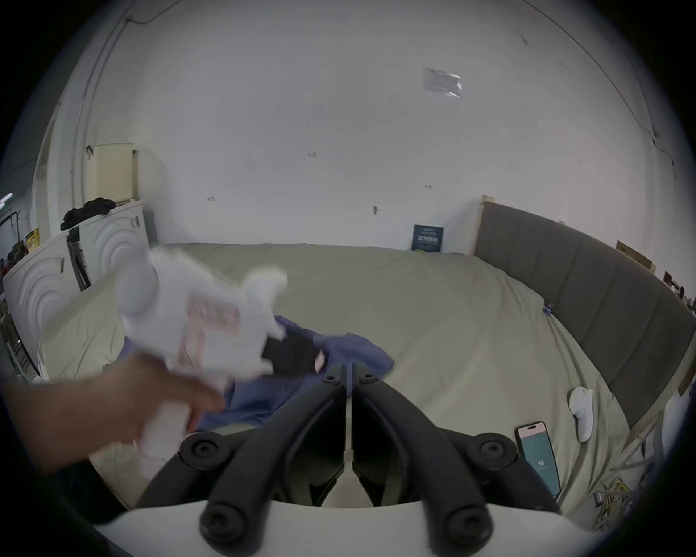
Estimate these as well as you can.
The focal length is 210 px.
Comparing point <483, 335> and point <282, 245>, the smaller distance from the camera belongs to point <483, 335>.
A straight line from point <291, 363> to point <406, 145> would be forty-two inches long.
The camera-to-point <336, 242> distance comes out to forty-four inches.
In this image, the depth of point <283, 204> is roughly forty-one inches.
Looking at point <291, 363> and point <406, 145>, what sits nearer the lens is point <291, 363>.
